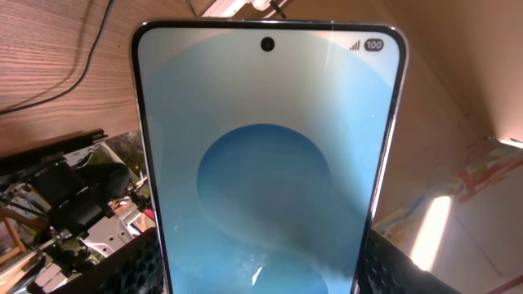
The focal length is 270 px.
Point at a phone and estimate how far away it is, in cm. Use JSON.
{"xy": [267, 94], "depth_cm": 7.3}
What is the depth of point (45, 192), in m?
0.449
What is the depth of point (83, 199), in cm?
45.5
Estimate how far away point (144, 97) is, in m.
0.073
